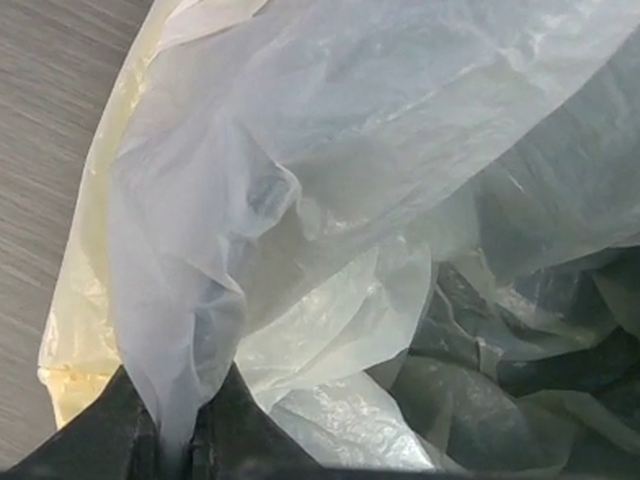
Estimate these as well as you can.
1. Where along the depth axis is the surface at (405,82), counting from the camera? I need it in metres. Reply in plain English.
Maybe 0.114 m.
2. Where along the depth axis is the surface at (555,74), counting from the camera? I need it in metres. Reply in plain English.
Maybe 0.124 m.
3. Where along the depth axis is the surface at (85,124), counting from the camera? I need it in metres. Reply in plain English.
Maybe 0.343 m.
4. Where along the depth axis is the surface at (85,417), counting from the camera? I need it in metres. Reply in plain English.
Maybe 0.095 m.
5. Where along the depth axis is the surface at (2,71), counting from the camera? I need it in metres. Reply in plain English.
Maybe 0.336 m.
6. Where along the depth axis is the surface at (583,309), counting from the camera? I need it in metres. Reply in plain English.
Maybe 0.327 m.
